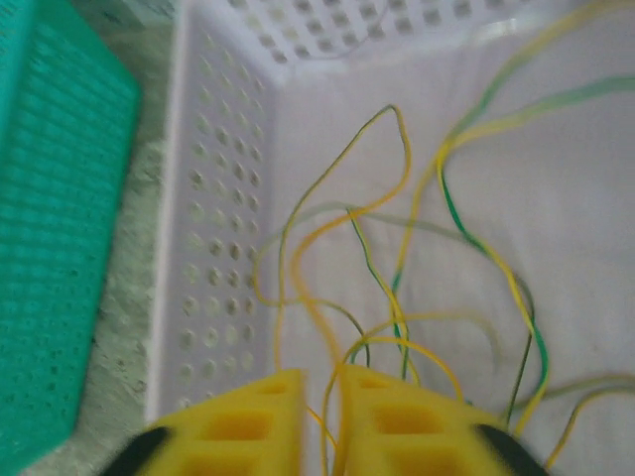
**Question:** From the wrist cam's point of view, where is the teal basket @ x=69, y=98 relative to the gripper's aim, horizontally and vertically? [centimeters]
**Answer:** 15.2 left, then 4.9 up

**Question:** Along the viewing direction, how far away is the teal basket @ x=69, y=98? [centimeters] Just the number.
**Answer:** 23.4

